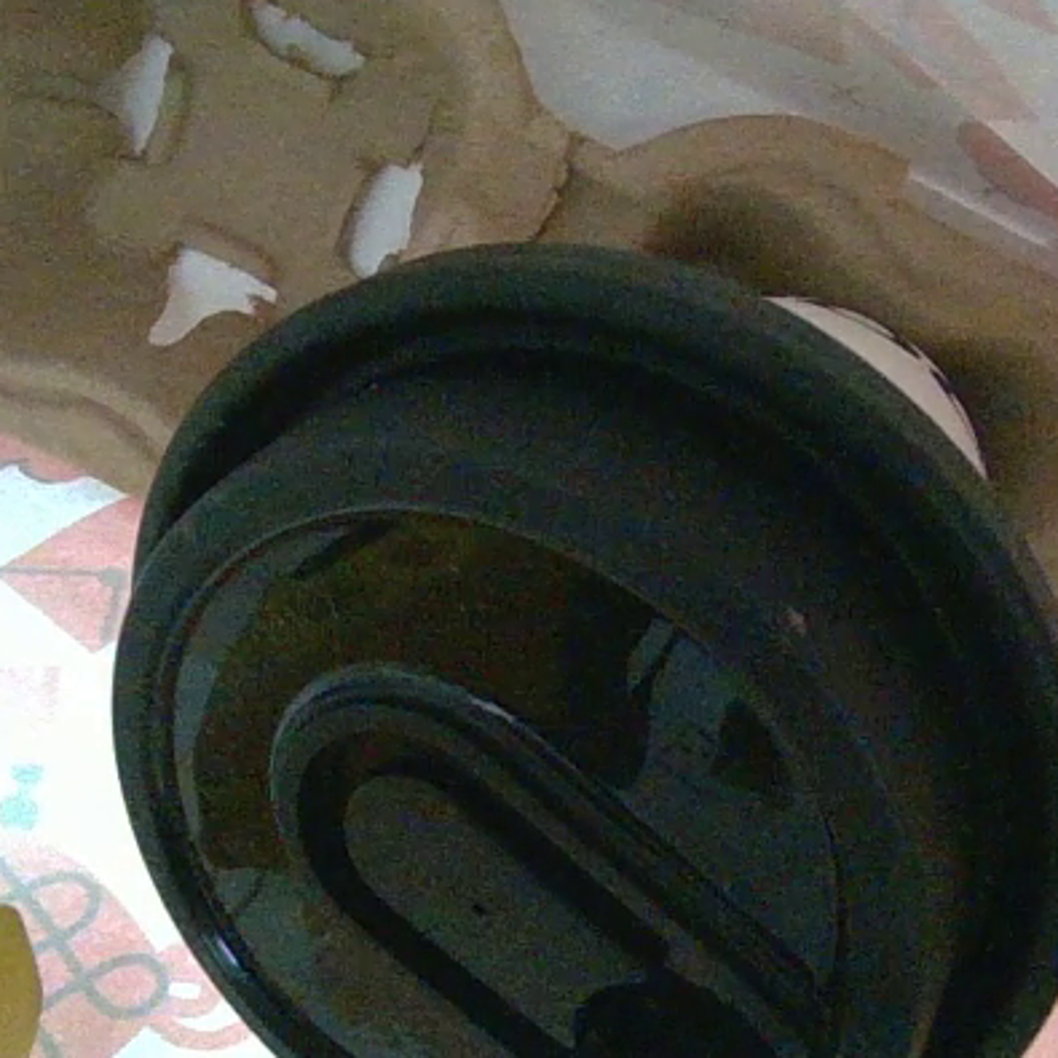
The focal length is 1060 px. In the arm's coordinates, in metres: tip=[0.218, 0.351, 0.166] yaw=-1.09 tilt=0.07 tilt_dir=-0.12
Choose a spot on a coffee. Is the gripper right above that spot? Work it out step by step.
Coffee: pixel (601, 748)
Going straight down, the gripper lands at: (555, 953)
Gap right in the picture ≈ 0.004 m
Gap up in the picture ≈ 0.022 m
Picture right, in the arm's axes = (cos(yaw), sin(yaw)) = (cos(-1.09), sin(-1.09)) = (0.462, -0.887)
Picture up, in the arm's axes = (-sin(yaw), cos(yaw)) = (0.887, 0.462)
Move = gap right × picture right + gap up × picture up = 0.004 × (0.462, -0.887) + 0.022 × (0.887, 0.462) = (0.021, 0.007) m
Target = tip + move = (0.218, 0.351) + (0.021, 0.007) = (0.239, 0.358) m
Distance to move = √(0.021² + 0.007²) = 0.022 m
Lined up (within 0.02 m)? 0.022 ≥ 0.02, so no
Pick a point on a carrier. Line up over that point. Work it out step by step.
Carrier: pixel (226, 186)
Going straight down, the gripper lands at: (555, 953)
Gap right in the picture ≈ -0.058 m
Gap up in the picture ≈ 0.059 m
Picture right, in the arm's axes = (cos(yaw), sin(yaw)) = (cos(-1.09), sin(-1.09)) = (0.462, -0.887)
Picture up, in the arm's axes = (-sin(yaw), cos(yaw)) = (0.887, 0.462)
Move = gap right × picture right + gap up × picture up = -0.058 × (0.462, -0.887) + 0.059 × (0.887, 0.462) = (0.026, 0.079) m
Target = tip + move = (0.218, 0.351) + (0.026, 0.079) = (0.244, 0.430) m
Distance to move = √(0.026² + 0.079²) = 0.083 m
Lined up to begin with (within 0.02 m)? 0.083 ≥ 0.02, so no
